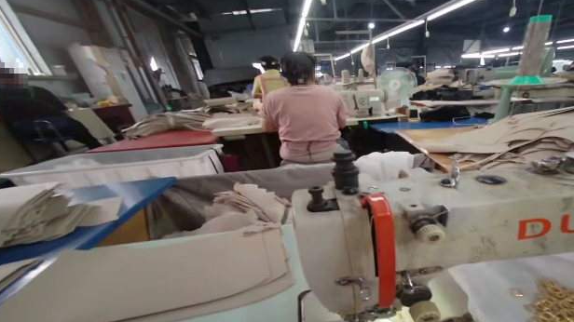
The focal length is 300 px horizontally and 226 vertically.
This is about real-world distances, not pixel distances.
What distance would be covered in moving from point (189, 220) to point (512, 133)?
3.695ft

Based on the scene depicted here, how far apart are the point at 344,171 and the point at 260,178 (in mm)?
843

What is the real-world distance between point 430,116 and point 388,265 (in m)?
1.97

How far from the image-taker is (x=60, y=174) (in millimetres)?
1460

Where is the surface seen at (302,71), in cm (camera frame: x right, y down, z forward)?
(9.0, -57.9, 159.2)

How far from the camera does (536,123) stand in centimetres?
81.1

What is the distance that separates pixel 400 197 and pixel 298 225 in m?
0.07

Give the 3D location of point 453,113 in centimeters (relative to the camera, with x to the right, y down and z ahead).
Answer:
(106.5, -42.8, 180.9)

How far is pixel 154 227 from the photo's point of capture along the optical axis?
106.9 centimetres

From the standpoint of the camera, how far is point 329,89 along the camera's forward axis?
1.58 meters

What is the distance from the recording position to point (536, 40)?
42.5 cm

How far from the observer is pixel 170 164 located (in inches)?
54.71

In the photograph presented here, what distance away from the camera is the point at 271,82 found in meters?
2.79

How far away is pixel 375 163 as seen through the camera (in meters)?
1.01

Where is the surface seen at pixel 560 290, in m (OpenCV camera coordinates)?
(0.311, 0.198, 0.257)

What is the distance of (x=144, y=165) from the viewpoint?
1436mm
